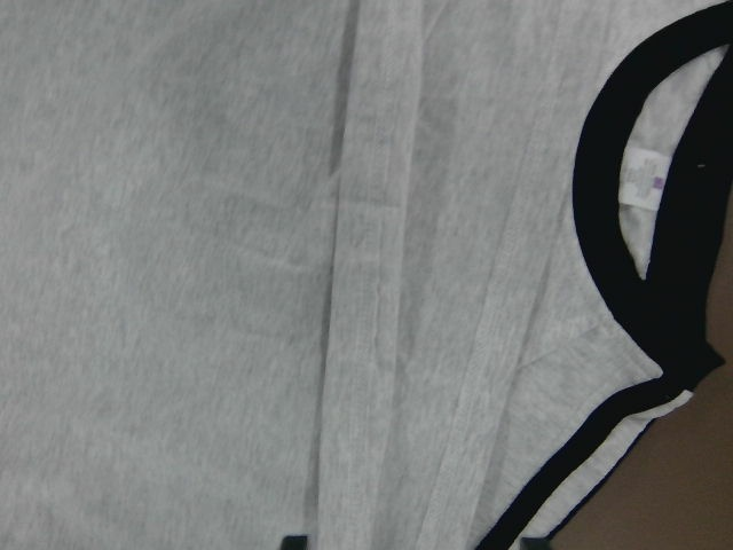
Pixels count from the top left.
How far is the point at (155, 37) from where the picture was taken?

about 24.6 cm

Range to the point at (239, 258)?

about 24.7 cm

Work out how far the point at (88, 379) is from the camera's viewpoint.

about 25.2 cm

